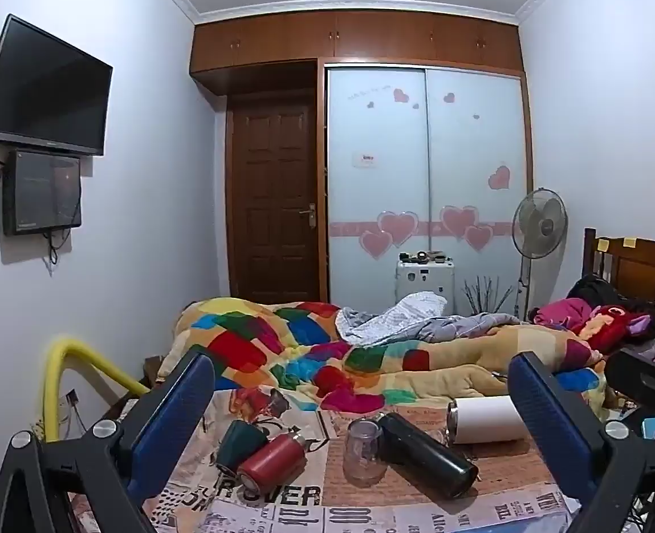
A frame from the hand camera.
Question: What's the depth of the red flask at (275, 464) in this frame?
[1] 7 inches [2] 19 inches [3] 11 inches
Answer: [2]

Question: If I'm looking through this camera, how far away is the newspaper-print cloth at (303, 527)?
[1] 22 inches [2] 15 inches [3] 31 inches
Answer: [2]

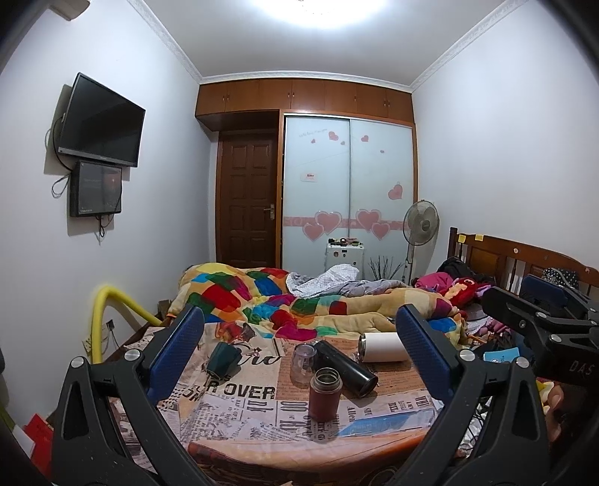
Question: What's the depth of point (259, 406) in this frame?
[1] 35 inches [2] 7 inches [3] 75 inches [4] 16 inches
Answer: [4]

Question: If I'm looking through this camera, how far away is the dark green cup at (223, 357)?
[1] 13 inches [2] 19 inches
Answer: [2]

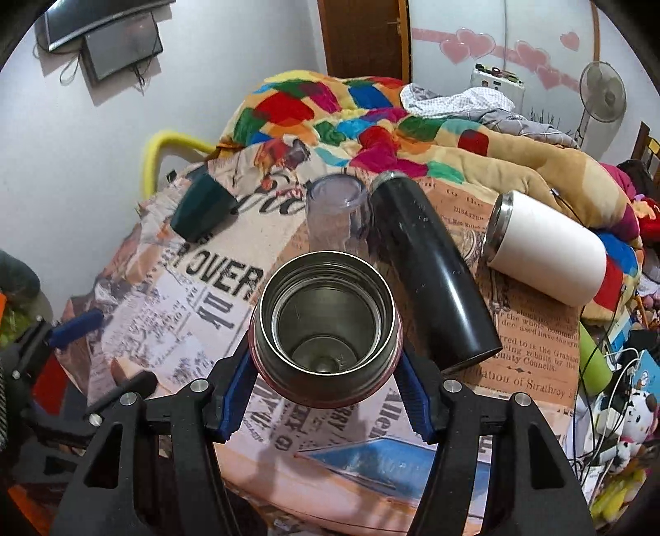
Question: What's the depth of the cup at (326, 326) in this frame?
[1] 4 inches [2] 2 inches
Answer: [1]

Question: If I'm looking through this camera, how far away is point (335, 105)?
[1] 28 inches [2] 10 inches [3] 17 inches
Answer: [1]

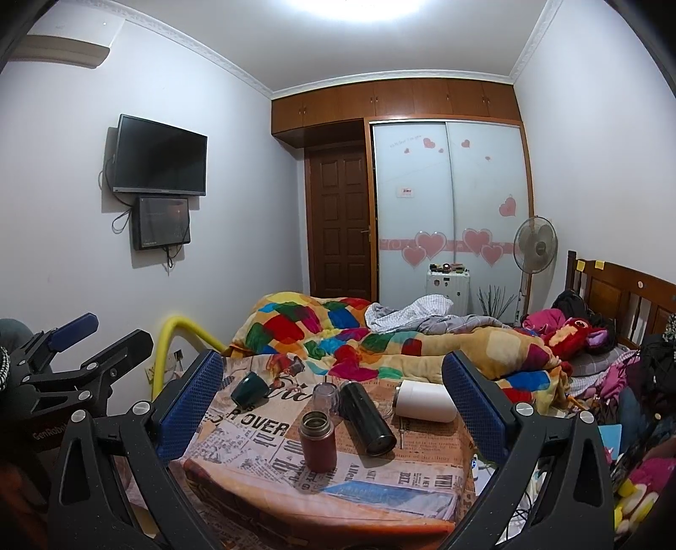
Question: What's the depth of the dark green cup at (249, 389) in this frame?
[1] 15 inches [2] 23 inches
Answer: [2]

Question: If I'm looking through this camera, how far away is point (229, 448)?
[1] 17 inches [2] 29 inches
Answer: [1]

